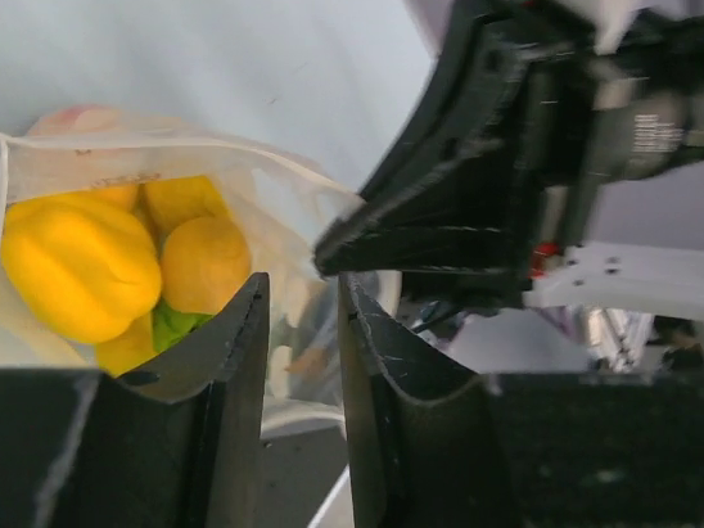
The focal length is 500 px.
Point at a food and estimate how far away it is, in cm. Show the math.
Pixel: (206, 257)
Opposite edges: (205, 217), (205, 312)
Span in pixels = 312 - 217 = 95 px
Physical span: about 6.0 cm
Depth = focal length * physical span / span in pixels = 500 * 6.0 / 95 = 31.6 cm
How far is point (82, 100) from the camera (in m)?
0.381
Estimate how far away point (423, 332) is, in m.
0.578
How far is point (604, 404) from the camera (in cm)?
3.3
